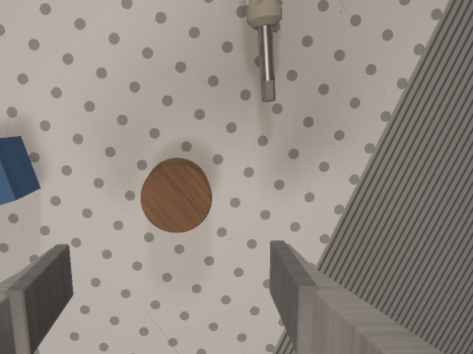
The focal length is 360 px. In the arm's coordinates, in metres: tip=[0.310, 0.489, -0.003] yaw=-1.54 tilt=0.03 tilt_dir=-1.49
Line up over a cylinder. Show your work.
Cylinder: pixel (176, 196)
Where the gripper would land: (173, 232)
Error right in the picture ≈ 0.002 m
Error up in the picture ≈ 0.019 m
Picture right, in the arm's axes = (cos(yaw), sin(yaw)) = (cos(-1.54), sin(-1.54)) = (0.031, -1.000)
Picture up, in the arm's axes = (-sin(yaw), cos(yaw)) = (1.000, 0.031)
Move = error right · picture right + error up · picture up = 0.002 · (0.031, -1.000) + 0.019 · (1.000, 0.031) = (0.019, -0.001) m
New position = tip + move = (0.310, 0.489) + (0.019, -0.001) = (0.329, 0.488) m
Distance to move = √(0.019² + (-0.001)²) = 0.019 m
Lined up already (within 0.02 m)? 0.019 < 0.02, so yes
